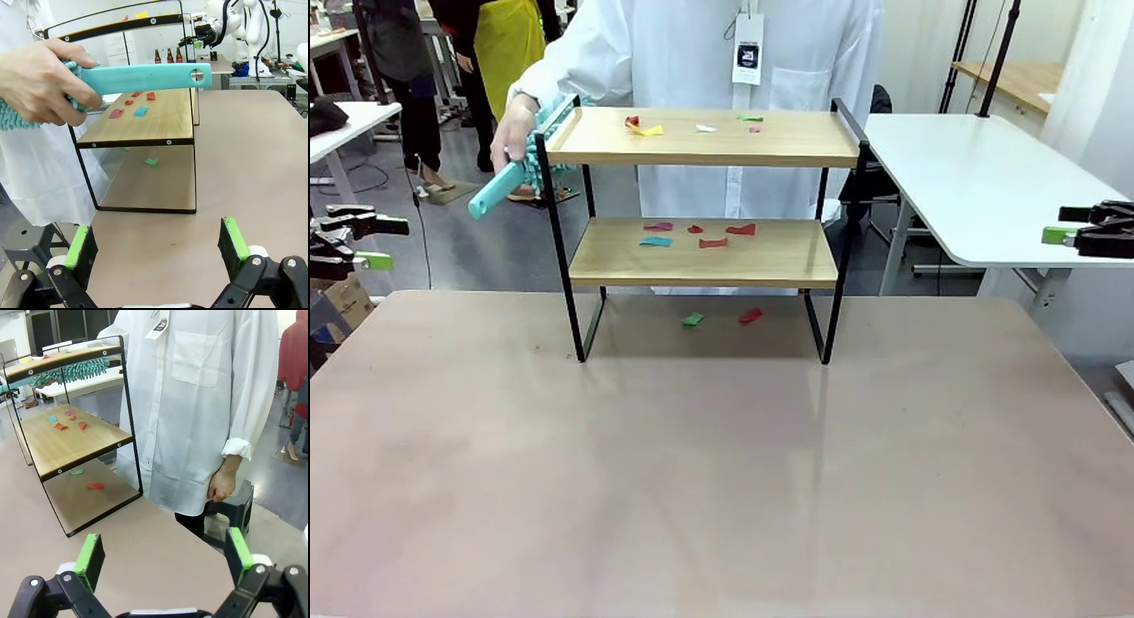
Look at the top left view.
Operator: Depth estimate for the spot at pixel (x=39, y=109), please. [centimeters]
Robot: 21.0 cm
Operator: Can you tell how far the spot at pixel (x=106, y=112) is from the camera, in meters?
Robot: 0.495 m
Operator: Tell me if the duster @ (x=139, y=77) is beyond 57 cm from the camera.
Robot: No
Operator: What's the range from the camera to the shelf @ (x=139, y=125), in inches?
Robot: 16.1 in
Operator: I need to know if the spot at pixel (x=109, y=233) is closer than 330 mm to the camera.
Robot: No
